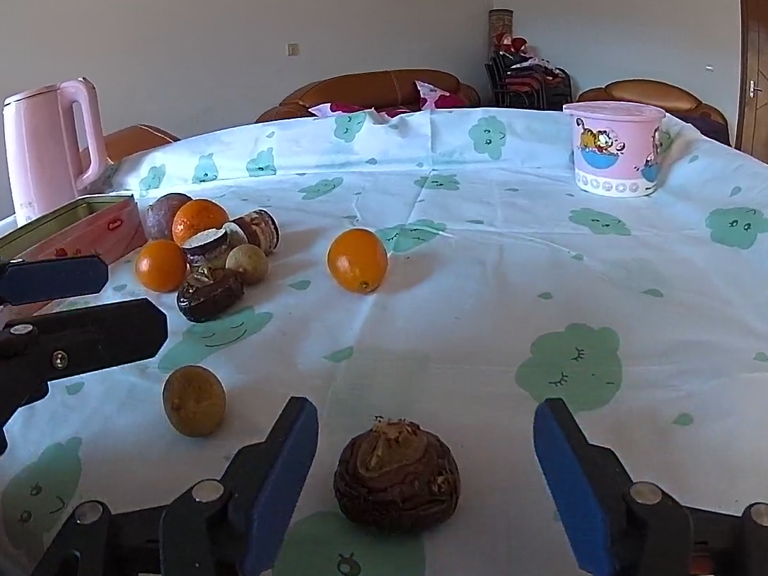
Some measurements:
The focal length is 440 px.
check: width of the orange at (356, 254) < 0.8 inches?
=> Nope
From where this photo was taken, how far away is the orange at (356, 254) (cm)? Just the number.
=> 24
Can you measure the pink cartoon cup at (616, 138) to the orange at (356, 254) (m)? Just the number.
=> 0.27
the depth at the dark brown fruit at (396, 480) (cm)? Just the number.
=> 11
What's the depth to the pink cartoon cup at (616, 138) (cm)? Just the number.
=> 35
